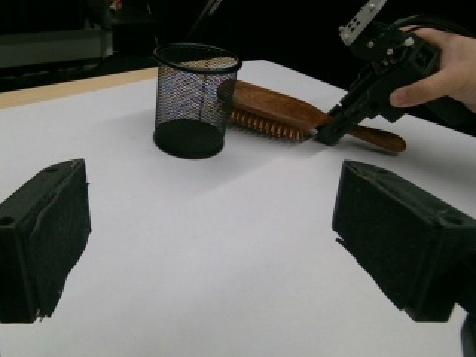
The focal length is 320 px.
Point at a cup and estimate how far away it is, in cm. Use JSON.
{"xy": [197, 72], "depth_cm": 29.1}
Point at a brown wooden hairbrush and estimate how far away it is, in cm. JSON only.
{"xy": [275, 115], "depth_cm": 38.9}
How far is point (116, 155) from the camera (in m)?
0.34
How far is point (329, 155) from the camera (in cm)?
39.4
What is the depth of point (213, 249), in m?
0.26
